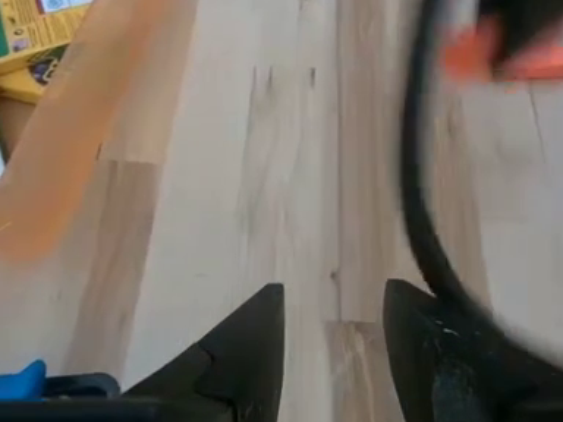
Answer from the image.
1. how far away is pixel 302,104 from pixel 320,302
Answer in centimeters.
Looks like 12.4 cm.
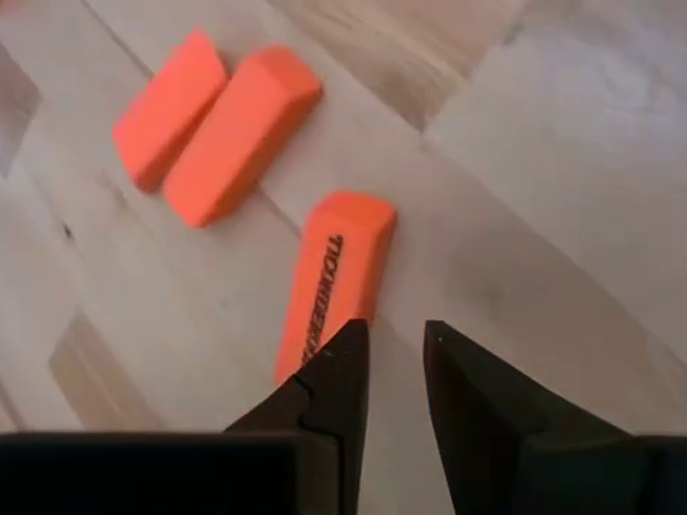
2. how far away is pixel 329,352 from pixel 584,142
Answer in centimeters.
Looks like 7.2 cm.
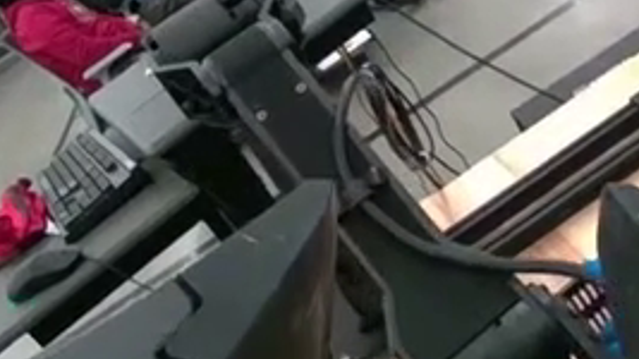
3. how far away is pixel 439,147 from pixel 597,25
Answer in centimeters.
Looks like 77.3 cm.
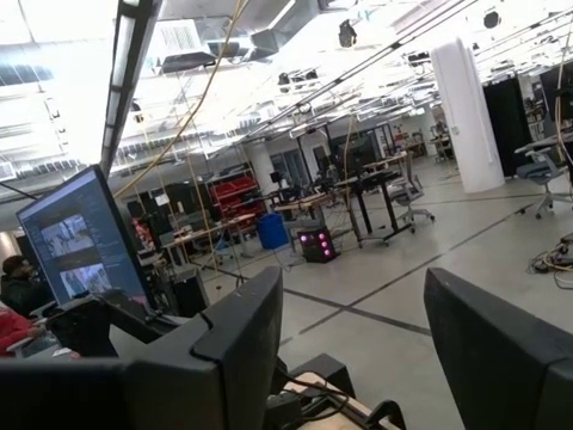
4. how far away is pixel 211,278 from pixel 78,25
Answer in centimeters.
Looks like 324.3 cm.
